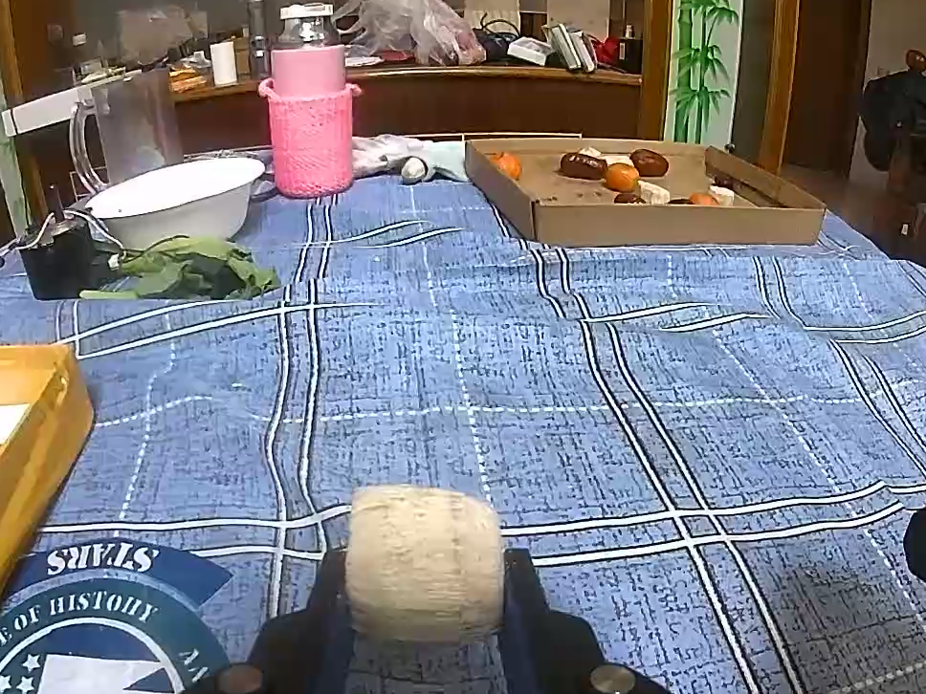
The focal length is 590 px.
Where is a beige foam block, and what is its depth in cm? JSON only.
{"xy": [426, 553], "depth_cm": 10.7}
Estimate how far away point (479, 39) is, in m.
0.852
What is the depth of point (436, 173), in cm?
56.2
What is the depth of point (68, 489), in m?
0.224
